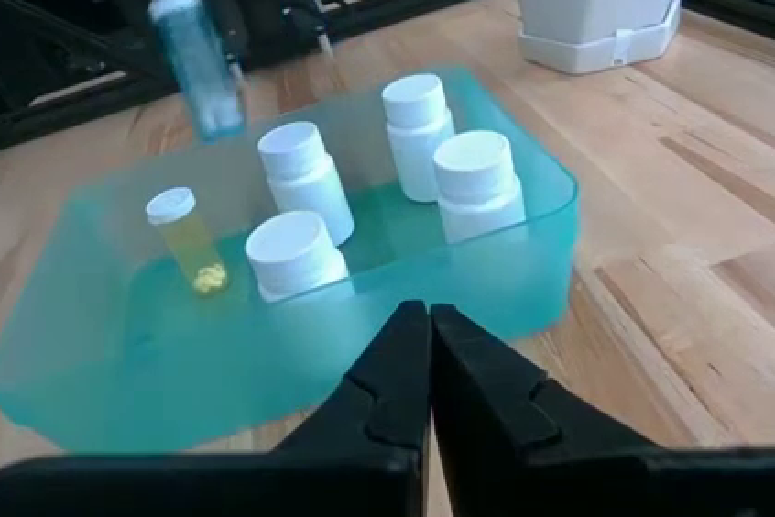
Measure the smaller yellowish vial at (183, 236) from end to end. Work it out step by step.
Actual size ≈ 6.8 cm
Opposite edges: (163, 191), (209, 293)
Apparent size = sqrt((209 - 163)^2 + (293 - 191)^2) = 112 px
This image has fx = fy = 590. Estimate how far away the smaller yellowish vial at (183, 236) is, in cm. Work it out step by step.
Depth = focal length * actual size / apparent size = 590 * 6.8 / 112 = 35.8 cm
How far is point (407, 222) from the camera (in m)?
0.38
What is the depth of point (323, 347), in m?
0.26
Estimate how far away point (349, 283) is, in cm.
24.5
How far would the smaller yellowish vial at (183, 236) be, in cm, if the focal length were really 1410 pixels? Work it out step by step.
Depth = focal length * actual size / apparent size = 1410 * 6.8 / 112 = 85.6 cm
